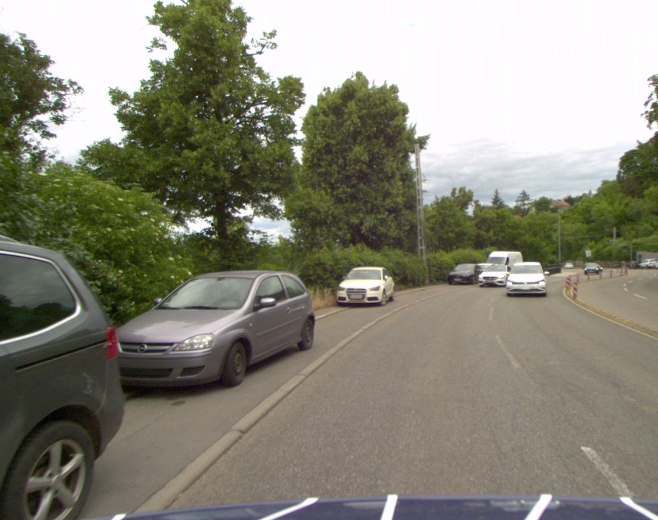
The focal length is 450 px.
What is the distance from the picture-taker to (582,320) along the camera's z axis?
11821 mm

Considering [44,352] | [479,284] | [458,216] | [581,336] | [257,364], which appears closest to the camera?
[44,352]

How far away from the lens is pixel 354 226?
28313 millimetres

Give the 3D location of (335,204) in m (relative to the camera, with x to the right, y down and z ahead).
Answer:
(0.68, -3.45, 28.82)

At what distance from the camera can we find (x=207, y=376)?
538cm

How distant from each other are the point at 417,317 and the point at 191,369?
9263 mm

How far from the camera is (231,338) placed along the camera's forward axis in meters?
5.84

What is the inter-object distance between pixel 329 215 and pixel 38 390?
25260 millimetres

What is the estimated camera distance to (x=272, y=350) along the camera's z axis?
22.3 ft

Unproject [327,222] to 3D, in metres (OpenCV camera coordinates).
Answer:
(0.20, -2.25, 28.03)

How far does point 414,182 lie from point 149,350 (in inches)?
1034

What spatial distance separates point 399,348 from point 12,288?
6.89 m

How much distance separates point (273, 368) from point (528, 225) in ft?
235

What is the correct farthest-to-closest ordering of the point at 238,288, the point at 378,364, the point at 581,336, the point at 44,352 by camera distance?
the point at 581,336 → the point at 378,364 → the point at 238,288 → the point at 44,352

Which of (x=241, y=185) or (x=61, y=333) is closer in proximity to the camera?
(x=61, y=333)

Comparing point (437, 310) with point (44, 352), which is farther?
point (437, 310)

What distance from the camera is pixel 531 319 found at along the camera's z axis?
39.9 ft

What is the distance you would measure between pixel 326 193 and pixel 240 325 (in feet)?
75.7

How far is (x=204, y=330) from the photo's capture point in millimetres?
5838

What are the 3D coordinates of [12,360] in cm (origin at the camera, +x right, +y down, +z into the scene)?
(-160, 53, 262)

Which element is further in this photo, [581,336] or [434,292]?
[434,292]

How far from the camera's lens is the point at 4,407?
8.31ft

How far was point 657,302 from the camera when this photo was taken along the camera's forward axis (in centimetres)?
1612
